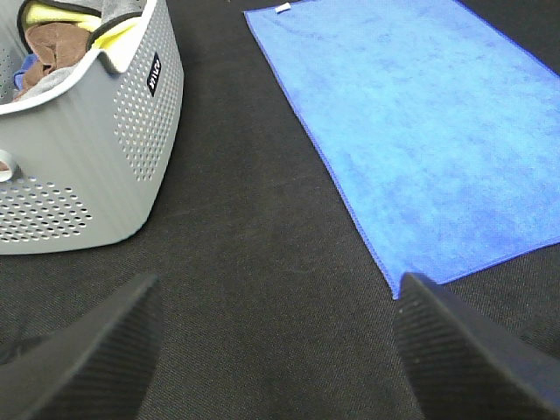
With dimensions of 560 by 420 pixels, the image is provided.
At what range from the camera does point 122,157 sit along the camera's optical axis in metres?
0.396

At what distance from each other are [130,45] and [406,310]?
39.3cm

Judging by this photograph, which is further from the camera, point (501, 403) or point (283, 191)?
point (283, 191)

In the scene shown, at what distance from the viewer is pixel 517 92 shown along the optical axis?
551mm

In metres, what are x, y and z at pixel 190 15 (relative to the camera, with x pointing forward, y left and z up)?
(0.762, 0.154, 0.308)

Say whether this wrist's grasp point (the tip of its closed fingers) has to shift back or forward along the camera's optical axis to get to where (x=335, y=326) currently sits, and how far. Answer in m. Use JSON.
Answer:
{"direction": "forward", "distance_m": 0.253}

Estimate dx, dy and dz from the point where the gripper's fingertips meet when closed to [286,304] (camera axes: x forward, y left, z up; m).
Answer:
(0.271, -0.007, -0.071)

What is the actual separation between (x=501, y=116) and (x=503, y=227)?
0.549 ft

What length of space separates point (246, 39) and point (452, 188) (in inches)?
16.10

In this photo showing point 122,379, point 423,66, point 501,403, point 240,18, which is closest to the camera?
point 501,403

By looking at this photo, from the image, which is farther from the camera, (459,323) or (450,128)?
(450,128)

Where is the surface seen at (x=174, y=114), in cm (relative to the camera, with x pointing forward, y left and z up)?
(53.9, 12.9, 9.6)

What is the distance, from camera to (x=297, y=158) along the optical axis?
51.1 centimetres

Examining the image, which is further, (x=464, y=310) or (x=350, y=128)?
(x=350, y=128)

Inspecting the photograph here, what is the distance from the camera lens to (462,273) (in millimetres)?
396

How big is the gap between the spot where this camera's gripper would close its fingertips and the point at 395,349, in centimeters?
27.4

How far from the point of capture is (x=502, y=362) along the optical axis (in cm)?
7.5

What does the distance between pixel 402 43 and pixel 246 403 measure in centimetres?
53.4

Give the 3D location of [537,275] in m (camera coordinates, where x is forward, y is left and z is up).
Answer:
(0.389, -0.231, -0.075)

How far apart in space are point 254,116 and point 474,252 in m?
0.310

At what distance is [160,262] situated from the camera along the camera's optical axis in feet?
1.418

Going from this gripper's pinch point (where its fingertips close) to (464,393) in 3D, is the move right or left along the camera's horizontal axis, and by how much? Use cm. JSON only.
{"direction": "right", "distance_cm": 3.6}

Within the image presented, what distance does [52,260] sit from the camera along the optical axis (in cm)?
44.7

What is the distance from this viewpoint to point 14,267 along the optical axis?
1.461 feet

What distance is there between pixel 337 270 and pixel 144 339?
12.54 inches

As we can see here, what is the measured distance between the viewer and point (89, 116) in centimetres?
34.3

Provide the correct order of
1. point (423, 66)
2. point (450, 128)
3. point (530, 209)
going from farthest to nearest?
point (423, 66) > point (450, 128) > point (530, 209)
